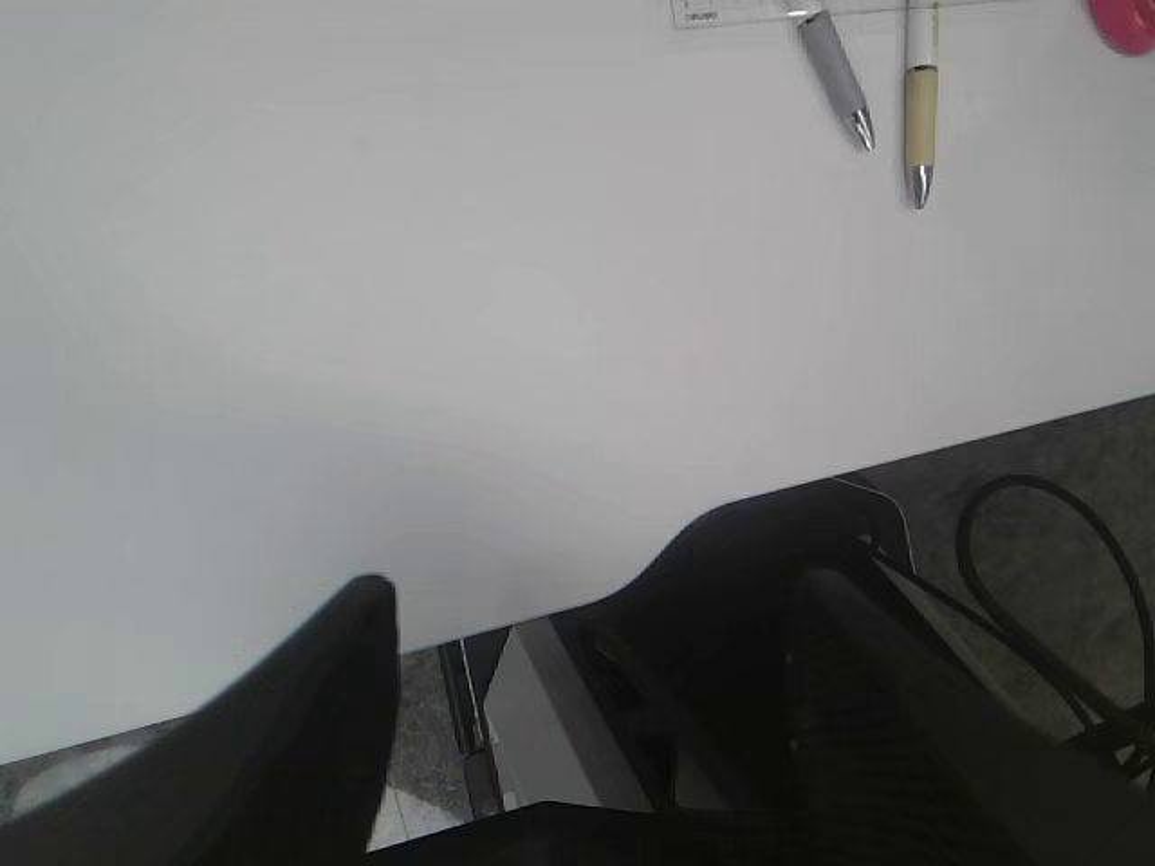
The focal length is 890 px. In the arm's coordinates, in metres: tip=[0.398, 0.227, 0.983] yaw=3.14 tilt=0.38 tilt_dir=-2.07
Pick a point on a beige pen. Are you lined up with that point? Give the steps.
Beige pen: pixel (928, 116)
Where the gripper would land: (477, 469)
Offset right in the picture ≈ 0.177 m
Offset up in the picture ≈ 0.138 m
Picture right, in the arm's axes = (cos(yaw), sin(yaw)) = (cos(3.14), sin(3.14)) = (-1.000, 0.002)
Picture up, in the arm's axes = (-sin(yaw), cos(yaw)) = (-0.002, -1.000)
Move = offset right * picture right + offset up * picture up = 0.177 * (-1.000, 0.002) + 0.138 * (-0.002, -1.000) = (-0.177, -0.138) m
Target = tip + move = (0.398, 0.227) + (-0.177, -0.138) = (0.221, 0.089) m
Distance to move = sqrt((-0.177)^2 + (-0.138)^2) = 0.224 m
Lined up (within 0.02 m)? 0.224 >= 0.02, so no
